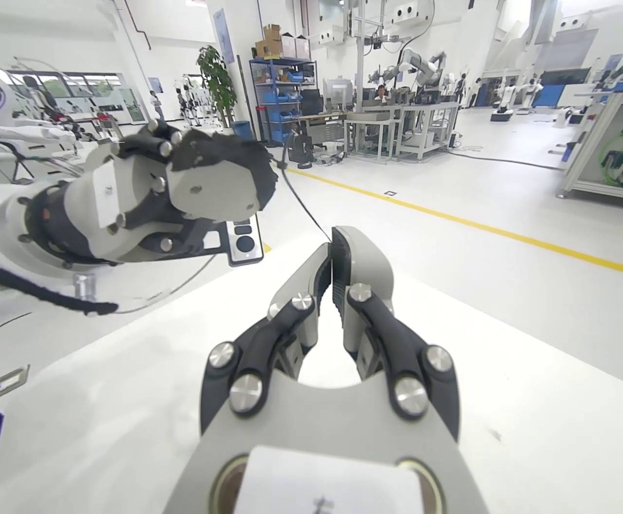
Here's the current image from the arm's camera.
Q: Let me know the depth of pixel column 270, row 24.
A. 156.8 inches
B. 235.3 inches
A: A.
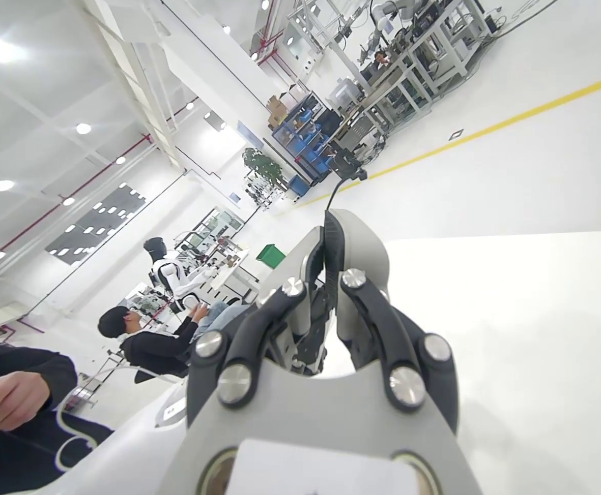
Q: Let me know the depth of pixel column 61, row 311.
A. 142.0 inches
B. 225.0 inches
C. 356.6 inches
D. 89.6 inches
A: B.
